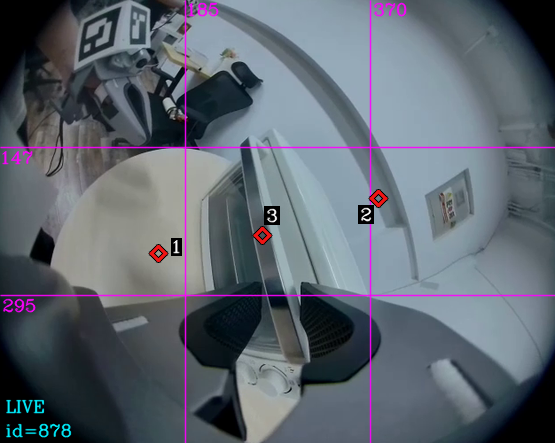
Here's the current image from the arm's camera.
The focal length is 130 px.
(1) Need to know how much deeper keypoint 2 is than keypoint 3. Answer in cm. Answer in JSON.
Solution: {"result_cm": 80.7}
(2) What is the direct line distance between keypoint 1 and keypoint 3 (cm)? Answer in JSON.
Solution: {"result_cm": 24.2}
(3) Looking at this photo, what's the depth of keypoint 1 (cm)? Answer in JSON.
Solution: {"result_cm": 21.1}
